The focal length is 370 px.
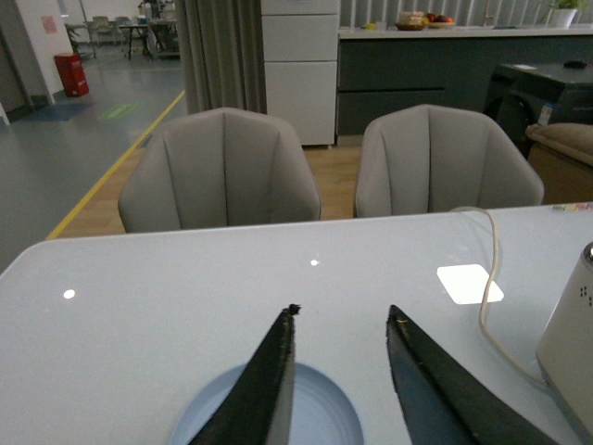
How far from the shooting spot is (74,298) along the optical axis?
596 millimetres

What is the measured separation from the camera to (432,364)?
0.075 m

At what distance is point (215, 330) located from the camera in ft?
1.741

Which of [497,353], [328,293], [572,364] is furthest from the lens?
[328,293]

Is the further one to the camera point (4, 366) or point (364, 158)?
point (364, 158)

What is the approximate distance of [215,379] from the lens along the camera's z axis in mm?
419

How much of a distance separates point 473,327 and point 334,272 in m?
0.230

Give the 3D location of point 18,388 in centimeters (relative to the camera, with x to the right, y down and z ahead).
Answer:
(-34.6, 20.0, 45.7)

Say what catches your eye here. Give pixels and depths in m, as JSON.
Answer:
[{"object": "plate", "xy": [320, 413], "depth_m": 0.412}]

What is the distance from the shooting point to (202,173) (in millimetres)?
925

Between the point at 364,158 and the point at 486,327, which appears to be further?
the point at 364,158

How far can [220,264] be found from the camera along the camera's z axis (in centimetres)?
66.4

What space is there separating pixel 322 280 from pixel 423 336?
0.544 metres

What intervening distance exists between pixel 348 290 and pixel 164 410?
31.4cm

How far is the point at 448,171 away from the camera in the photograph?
95.6 centimetres

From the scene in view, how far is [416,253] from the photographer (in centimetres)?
67.7

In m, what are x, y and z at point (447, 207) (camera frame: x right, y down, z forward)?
(0.399, -0.056, 0.980)

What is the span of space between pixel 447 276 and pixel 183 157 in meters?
0.656
